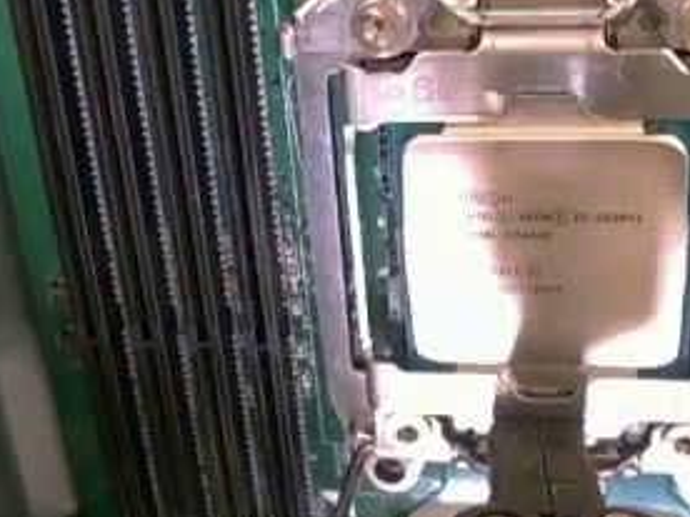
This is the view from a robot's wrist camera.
Question: Depth check: which is nearer the camera, the spot at pixel x=346, y=133 or the spot at pixel x=1, y=293?
Options: the spot at pixel x=346, y=133 | the spot at pixel x=1, y=293
Answer: the spot at pixel x=346, y=133

Question: Of the two, the spot at pixel x=56, y=380 and the spot at pixel x=486, y=400, which is closest to the camera?
Options: the spot at pixel x=486, y=400 | the spot at pixel x=56, y=380
Answer: the spot at pixel x=486, y=400

Question: What depth would a depth sensor at the camera report for the spot at pixel x=536, y=198?
Options: 5.7 inches | 12.0 inches | 2.7 inches
Answer: 5.7 inches

